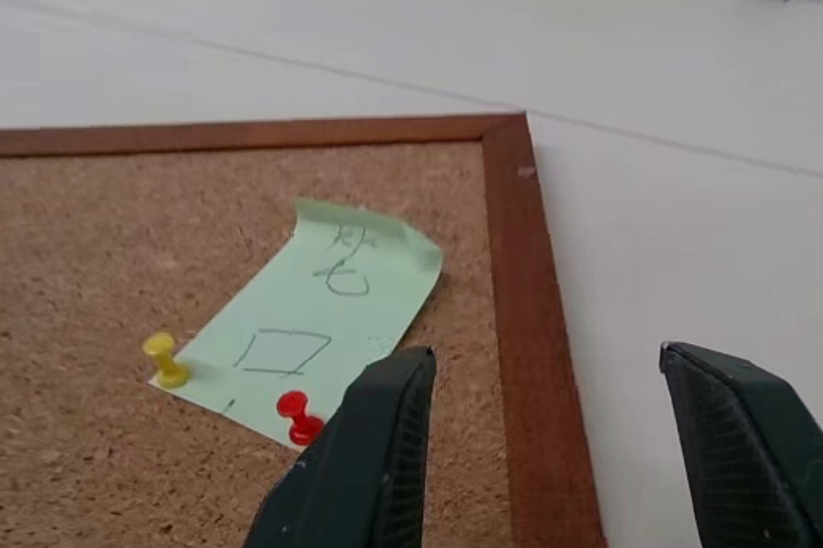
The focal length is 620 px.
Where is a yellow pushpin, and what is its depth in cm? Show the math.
Location: (172, 373)
Endpoints: (153, 335), (178, 386)
Span in pixels = √((178 - 153)² + (386 - 335)²) = 57 px
Real span ≈ 1.4 cm
Depth = focal length · real span / span in pixels = 620 · 1.4 / 57 = 15.2 cm
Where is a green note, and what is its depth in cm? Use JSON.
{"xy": [330, 305], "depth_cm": 16.6}
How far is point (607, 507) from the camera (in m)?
0.131
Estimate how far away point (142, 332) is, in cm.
16.0
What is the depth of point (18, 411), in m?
0.141
